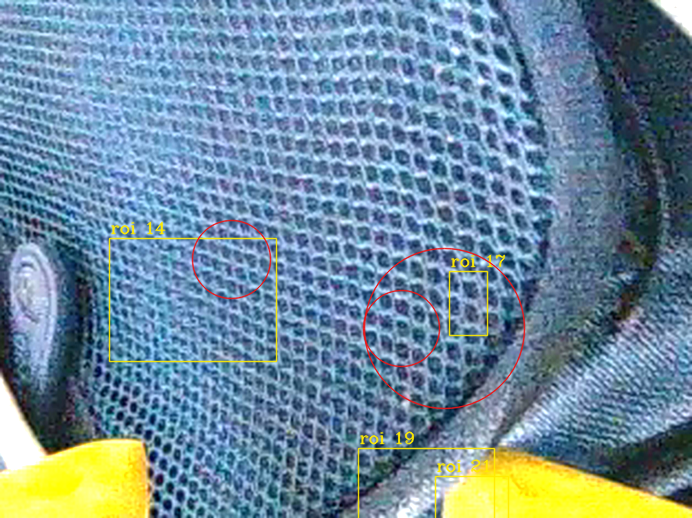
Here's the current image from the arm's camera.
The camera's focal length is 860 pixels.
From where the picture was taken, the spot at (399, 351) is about 87mm away.
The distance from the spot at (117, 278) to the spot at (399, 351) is 45mm.
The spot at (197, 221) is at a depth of 102mm.
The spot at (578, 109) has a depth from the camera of 74mm.
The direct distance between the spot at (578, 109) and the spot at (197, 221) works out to 48mm.
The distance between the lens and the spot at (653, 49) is 83mm.
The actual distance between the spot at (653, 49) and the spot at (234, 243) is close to 49mm.
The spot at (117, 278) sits 114mm from the camera.
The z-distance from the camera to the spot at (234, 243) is 99mm.
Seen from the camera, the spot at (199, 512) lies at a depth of 106mm.
